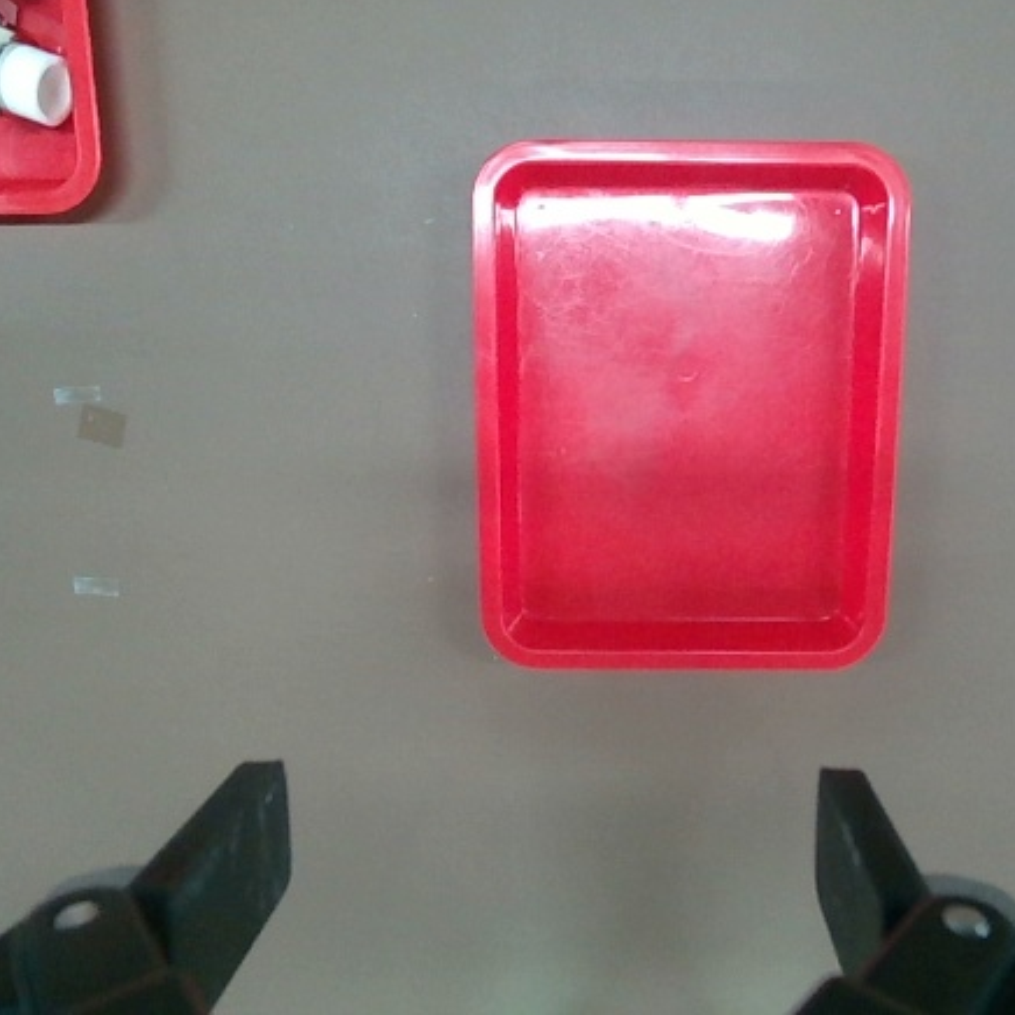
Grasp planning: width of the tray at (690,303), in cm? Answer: 26.3
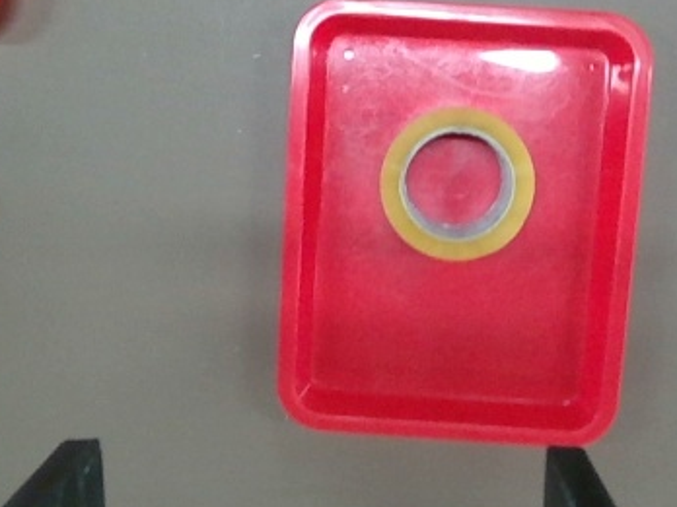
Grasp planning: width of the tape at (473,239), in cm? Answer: 11.4
